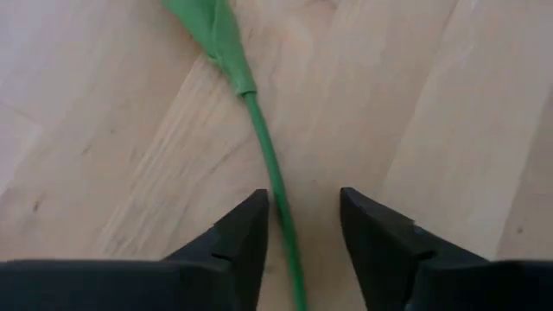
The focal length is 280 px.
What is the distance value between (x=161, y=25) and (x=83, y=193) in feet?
0.224

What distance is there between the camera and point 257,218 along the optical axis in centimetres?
8.1

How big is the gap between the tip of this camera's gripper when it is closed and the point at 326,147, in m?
0.027

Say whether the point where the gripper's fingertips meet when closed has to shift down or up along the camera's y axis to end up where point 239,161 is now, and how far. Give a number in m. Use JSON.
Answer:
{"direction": "up", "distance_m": 0.018}

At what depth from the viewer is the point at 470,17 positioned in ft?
0.336

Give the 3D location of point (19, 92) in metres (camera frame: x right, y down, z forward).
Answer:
(-0.101, -0.026, 0.107)

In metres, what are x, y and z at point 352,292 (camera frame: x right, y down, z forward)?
(0.023, 0.042, 0.088)

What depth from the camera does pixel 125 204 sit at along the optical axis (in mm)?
97

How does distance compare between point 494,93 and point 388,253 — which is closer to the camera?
point 388,253

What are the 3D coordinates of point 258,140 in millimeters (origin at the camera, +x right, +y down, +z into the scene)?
(-7, -6, 97)

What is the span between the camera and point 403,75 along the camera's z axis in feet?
0.331

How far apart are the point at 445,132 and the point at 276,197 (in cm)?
6.3

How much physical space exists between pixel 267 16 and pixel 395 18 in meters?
0.048

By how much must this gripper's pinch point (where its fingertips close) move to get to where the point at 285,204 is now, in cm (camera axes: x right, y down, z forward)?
(-0.8, -0.4, -1.6)

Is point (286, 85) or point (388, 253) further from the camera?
point (286, 85)

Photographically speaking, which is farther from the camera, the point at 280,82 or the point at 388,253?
the point at 280,82

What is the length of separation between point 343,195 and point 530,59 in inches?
3.25

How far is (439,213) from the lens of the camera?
3.65 inches

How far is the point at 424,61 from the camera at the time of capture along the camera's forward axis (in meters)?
0.101

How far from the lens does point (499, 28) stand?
101mm

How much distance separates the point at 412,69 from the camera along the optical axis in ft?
0.331

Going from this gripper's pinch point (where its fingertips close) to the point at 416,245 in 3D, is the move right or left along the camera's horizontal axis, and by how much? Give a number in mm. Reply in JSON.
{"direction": "right", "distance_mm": 21}

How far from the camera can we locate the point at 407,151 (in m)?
0.097

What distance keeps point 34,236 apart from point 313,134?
0.342ft

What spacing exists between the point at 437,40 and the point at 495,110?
0.032 m
